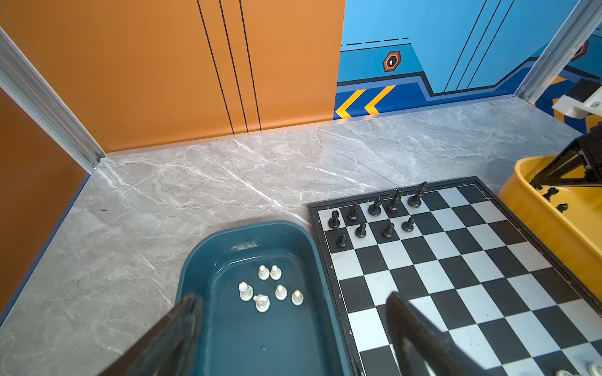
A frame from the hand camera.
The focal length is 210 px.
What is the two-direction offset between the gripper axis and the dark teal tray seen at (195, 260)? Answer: Move 12.1 cm left and 11.1 cm down.
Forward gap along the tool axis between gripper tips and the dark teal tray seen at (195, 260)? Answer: About 13.7 cm along the axis.
